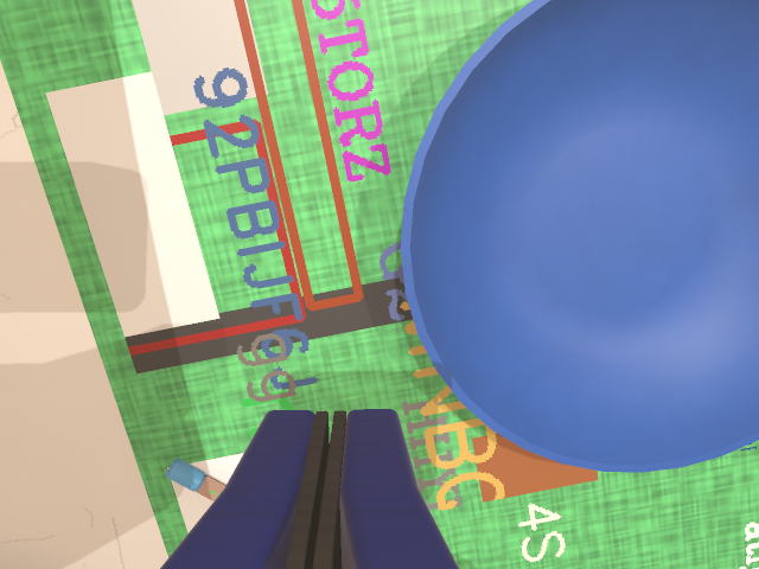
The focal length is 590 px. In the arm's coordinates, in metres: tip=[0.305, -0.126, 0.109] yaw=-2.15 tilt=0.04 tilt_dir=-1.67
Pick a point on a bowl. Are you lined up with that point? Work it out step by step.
Bowl: pixel (597, 231)
Where the gripper would land: (344, 278)
Offset right in the image ~ 0.094 m
Offset up in the image ~ 0.016 m
Image right, in the arm's axes = (cos(yaw), sin(yaw)) = (cos(-2.15), sin(-2.15)) = (-0.547, -0.837)
Image up, in the arm's axes = (-sin(yaw), cos(yaw)) = (0.837, -0.547)
Move = offset right * image right + offset up * image up = 0.094 * (-0.547, -0.837) + 0.016 * (0.837, -0.547) = (-0.038, -0.087) m
New position = tip + move = (0.305, -0.126) + (-0.038, -0.087) = (0.267, -0.213) m
Length of the move = sqrt((-0.038)**2 + (-0.087)**2) = 0.095 m
Lined up (within 0.02 m)? 0.095 >= 0.02, so no
